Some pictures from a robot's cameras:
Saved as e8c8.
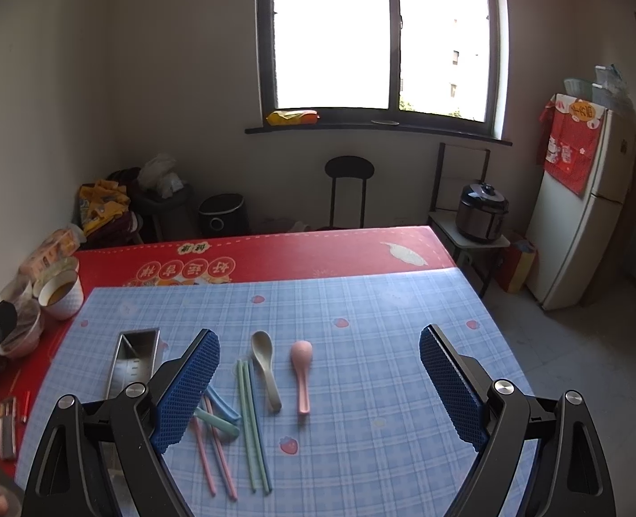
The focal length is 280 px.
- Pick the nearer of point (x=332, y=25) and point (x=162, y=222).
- point (x=332, y=25)
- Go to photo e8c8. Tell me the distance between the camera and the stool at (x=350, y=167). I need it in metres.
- around 1.31 meters
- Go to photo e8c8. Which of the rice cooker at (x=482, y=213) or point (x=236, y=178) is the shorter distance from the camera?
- the rice cooker at (x=482, y=213)
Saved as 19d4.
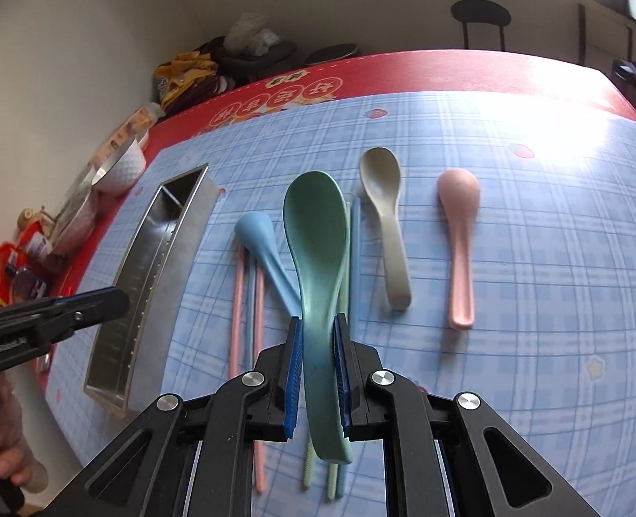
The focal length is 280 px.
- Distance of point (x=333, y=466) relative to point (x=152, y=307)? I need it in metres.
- around 0.19 meters
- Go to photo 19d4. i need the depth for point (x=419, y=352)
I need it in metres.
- around 0.16 meters
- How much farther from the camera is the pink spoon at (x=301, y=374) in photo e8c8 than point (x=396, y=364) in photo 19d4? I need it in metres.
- 0.25 meters
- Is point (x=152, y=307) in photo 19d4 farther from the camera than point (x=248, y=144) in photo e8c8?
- no
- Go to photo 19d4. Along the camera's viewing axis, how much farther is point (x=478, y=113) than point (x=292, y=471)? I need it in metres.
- around 0.11 meters
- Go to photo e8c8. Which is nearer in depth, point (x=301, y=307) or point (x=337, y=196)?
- point (x=301, y=307)
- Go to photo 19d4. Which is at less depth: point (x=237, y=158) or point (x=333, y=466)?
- point (x=333, y=466)
